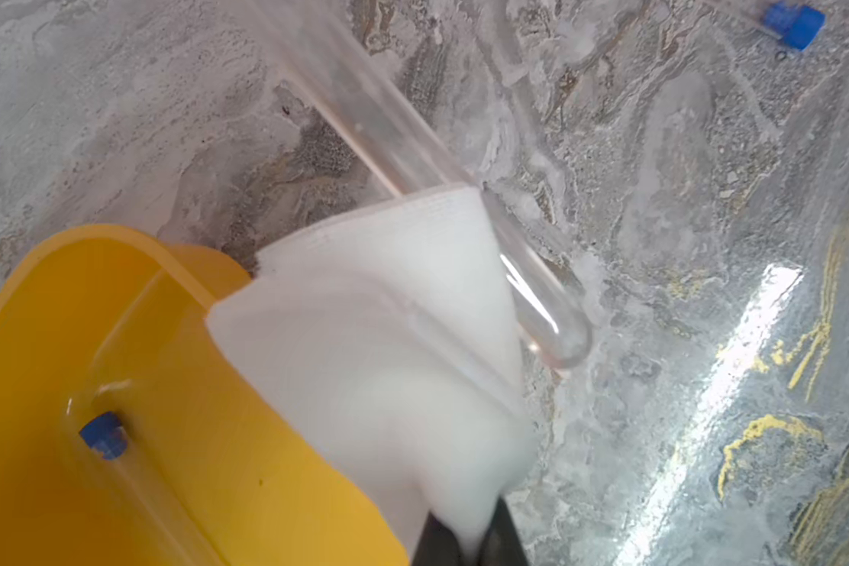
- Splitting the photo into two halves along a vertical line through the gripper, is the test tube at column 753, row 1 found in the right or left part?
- Right
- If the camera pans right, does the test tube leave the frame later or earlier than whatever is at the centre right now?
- Later
